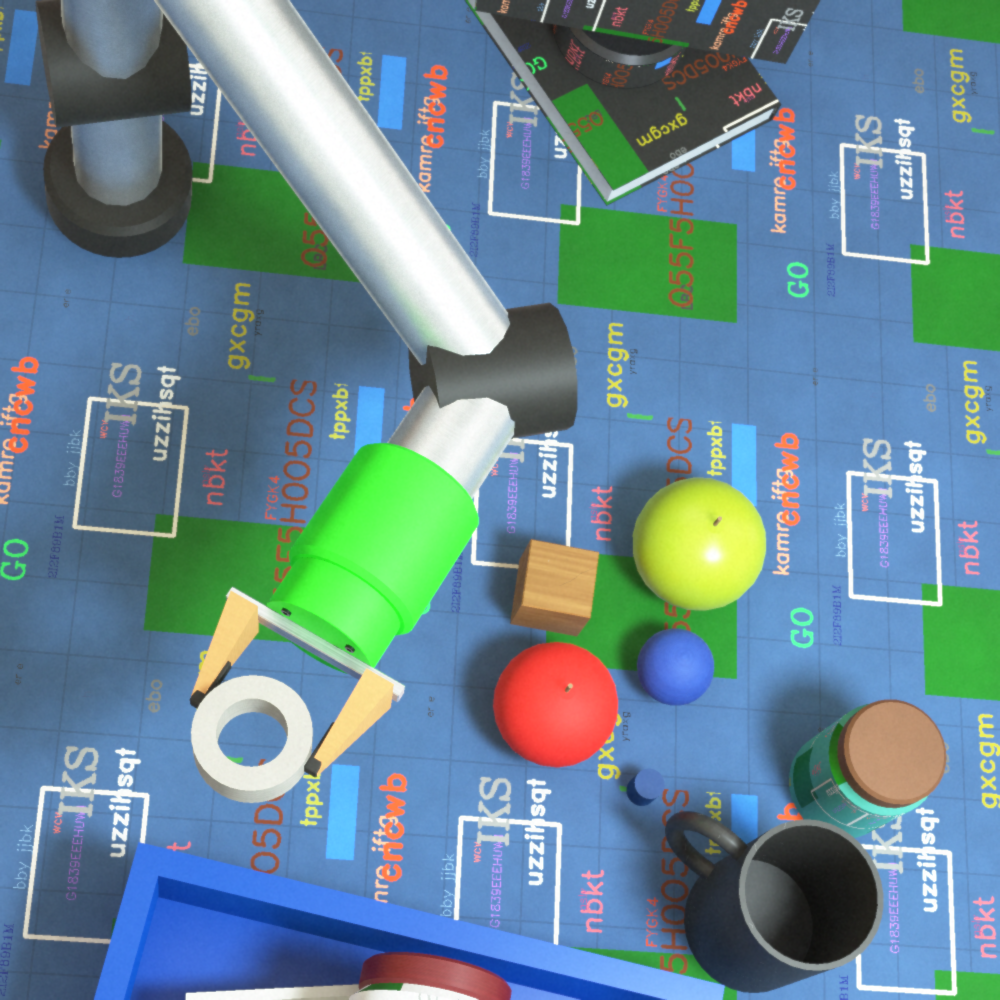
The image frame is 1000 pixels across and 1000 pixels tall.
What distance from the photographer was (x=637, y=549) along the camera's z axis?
1103 mm

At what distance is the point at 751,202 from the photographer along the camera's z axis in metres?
1.234

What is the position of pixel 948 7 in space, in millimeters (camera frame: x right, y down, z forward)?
(296, -325, 1308)

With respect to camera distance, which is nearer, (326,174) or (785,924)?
(326,174)

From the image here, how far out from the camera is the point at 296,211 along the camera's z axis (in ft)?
3.876

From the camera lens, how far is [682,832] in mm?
1039

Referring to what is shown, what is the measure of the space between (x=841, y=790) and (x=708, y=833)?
0.083 meters

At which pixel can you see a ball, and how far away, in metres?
(675, 667), 1.080 metres

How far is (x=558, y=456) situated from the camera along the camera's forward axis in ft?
3.792

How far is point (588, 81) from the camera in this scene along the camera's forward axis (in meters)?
1.220

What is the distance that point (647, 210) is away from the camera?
122.0cm

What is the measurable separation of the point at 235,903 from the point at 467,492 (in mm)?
245

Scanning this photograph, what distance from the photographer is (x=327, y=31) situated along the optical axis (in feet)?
4.022

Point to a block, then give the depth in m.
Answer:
[554, 587], 1.087 m

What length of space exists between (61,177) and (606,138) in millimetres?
327

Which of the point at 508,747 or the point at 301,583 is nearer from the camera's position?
the point at 301,583

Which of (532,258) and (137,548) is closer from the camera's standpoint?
(137,548)

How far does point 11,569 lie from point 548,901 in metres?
0.343

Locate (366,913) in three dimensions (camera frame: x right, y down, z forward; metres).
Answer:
(-0.066, 0.204, 0.976)
